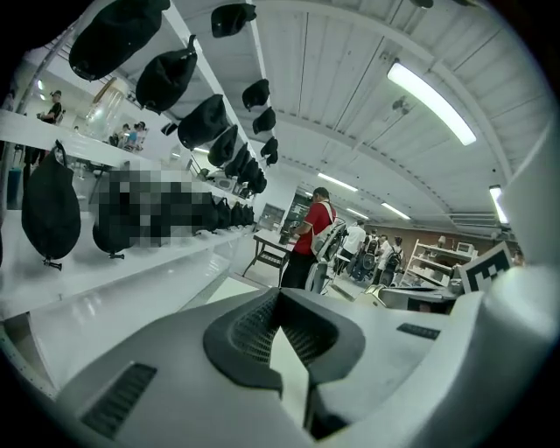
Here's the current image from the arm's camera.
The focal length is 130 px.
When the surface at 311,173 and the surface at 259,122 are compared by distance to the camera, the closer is the surface at 259,122.
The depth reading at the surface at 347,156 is nine feet.
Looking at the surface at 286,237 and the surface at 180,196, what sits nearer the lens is the surface at 180,196.
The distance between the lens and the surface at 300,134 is nine feet.
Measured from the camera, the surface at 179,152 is nine feet away.
